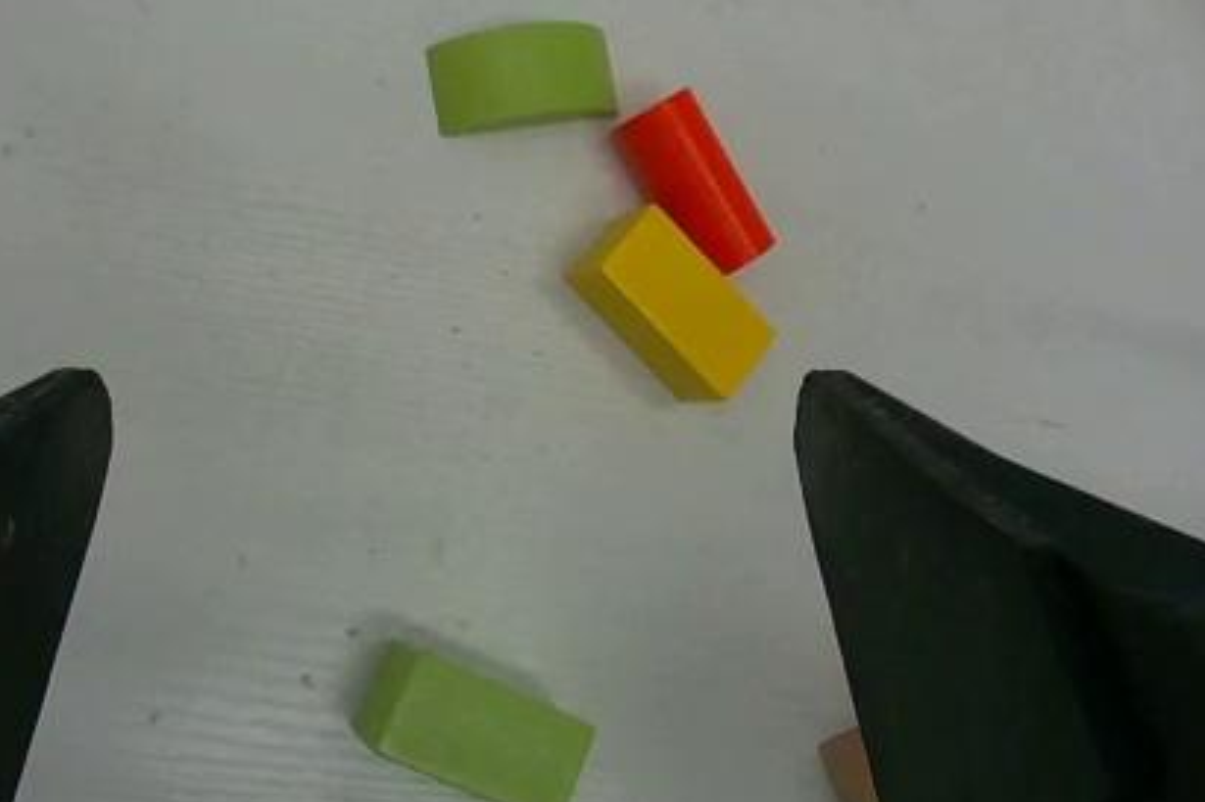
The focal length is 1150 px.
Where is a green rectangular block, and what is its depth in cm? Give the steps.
Position in the image: (474, 730)
Edge pixels: (368, 687), (580, 776)
Span in the image = √((580 − 368)² + (776 − 687)²) = 230 px
Physical span ≈ 5.5 cm
Depth = focal length × physical span / span in the image = 1150 × 5.5 / 230 = 27.5 cm
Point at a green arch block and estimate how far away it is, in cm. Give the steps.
Position in the image: (521, 77)
Edge pixels: (433, 86), (611, 64)
Span in the image = √((611 − 433)² + (86 − 64)²) = 179 px
Physical span ≈ 5.0 cm
Depth = focal length × physical span / span in the image = 1150 × 5.0 / 179 = 32.1 cm
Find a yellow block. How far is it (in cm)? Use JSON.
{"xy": [671, 304], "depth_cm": 29.9}
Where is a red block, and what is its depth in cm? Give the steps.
Position in the image: (695, 177)
Edge pixels: (647, 107), (741, 270)
Span in the image = √((741 − 647)² + (270 − 107)²) = 188 px
Physical span ≈ 5.1 cm
Depth = focal length × physical span / span in the image = 1150 × 5.1 / 188 = 31.2 cm
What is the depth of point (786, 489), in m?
0.329
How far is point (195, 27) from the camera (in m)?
0.291
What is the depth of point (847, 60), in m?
0.355
